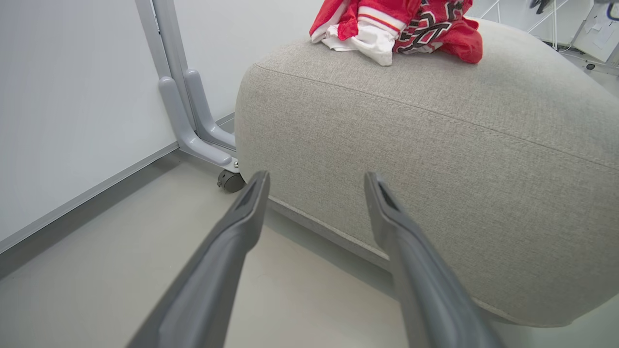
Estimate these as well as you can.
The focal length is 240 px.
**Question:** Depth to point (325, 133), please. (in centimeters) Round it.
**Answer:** Depth: 29 cm.

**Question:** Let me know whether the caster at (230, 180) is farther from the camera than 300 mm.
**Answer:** yes

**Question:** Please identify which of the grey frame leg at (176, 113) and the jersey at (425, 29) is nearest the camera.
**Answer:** Looks like the jersey.

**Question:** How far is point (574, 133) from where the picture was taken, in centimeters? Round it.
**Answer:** Close to 21 cm.

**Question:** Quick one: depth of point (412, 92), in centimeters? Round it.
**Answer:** Looks like 26 cm.

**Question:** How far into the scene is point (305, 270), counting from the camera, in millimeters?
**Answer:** About 439 mm from the camera.

